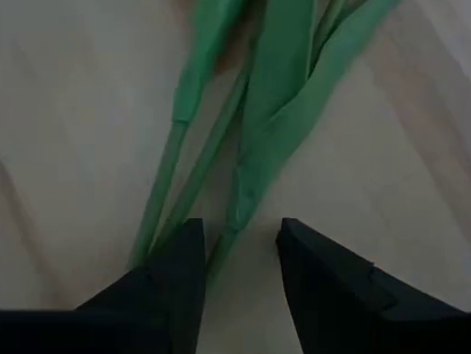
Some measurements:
Left or right of the claw is the green stem near (x=168, y=159)? Format: JSON Answer: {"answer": "left"}
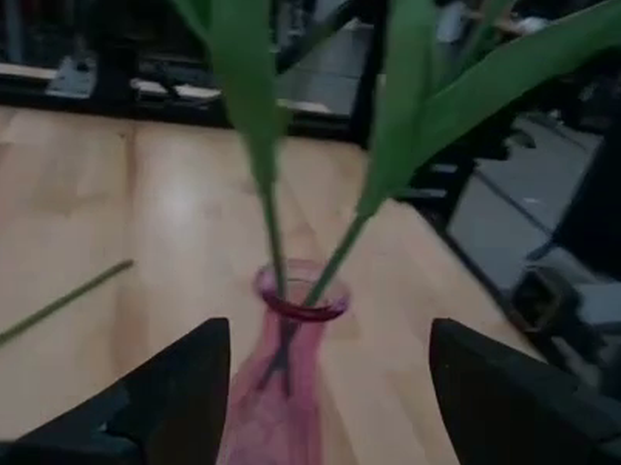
Left or right of the claw is the broad leaf near (x=413, y=19)? Format: JSON Answer: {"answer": "right"}
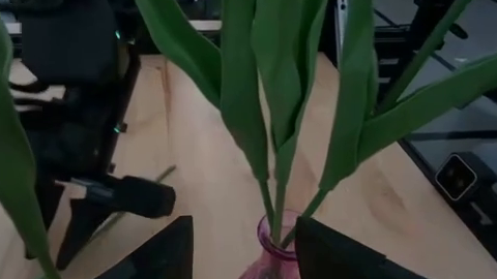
Left or right of the claw is the green stem near (x=261, y=182)? Format: JSON Answer: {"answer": "right"}
